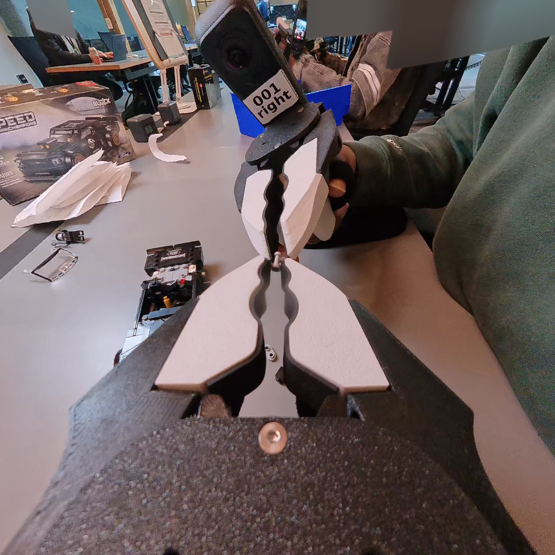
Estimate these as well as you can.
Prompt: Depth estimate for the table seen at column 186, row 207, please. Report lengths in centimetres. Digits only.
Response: 41.0

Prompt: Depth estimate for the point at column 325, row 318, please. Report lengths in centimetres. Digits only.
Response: 8.6

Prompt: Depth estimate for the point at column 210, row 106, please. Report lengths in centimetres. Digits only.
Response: 100.4

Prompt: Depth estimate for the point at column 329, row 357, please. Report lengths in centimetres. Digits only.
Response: 7.1

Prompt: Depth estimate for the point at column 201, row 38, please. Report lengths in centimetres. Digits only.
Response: 15.2

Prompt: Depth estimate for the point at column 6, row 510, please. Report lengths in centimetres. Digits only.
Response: 15.2

